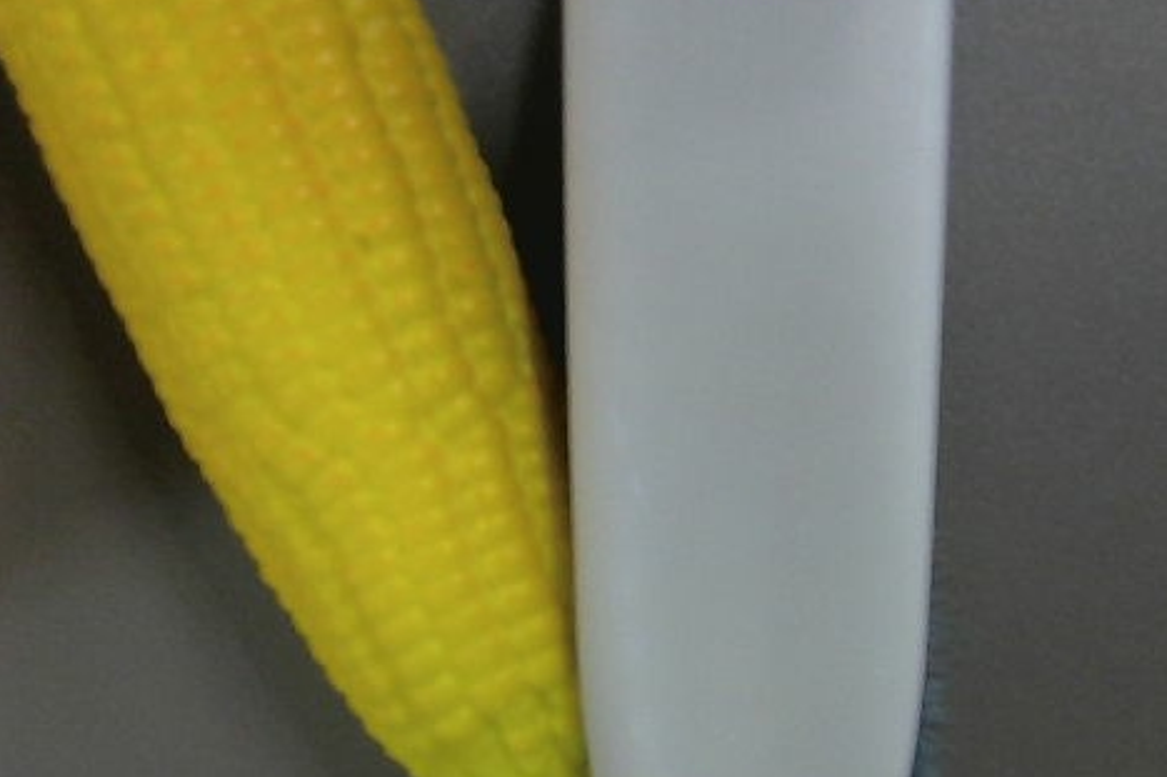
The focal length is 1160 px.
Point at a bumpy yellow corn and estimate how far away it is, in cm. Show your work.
Pixel: (238, 96)
Edge pixels: (195, 456), (526, 308)
Apparent span = √((526 - 195)² + (456 - 308)²) = 363 px
Actual span ≈ 4.1 cm
Depth = focal length · actual span / apparent span = 1160 · 4.1 / 363 = 13.1 cm
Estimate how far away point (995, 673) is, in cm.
17.3
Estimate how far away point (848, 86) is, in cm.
10.8
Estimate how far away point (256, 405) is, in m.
0.125
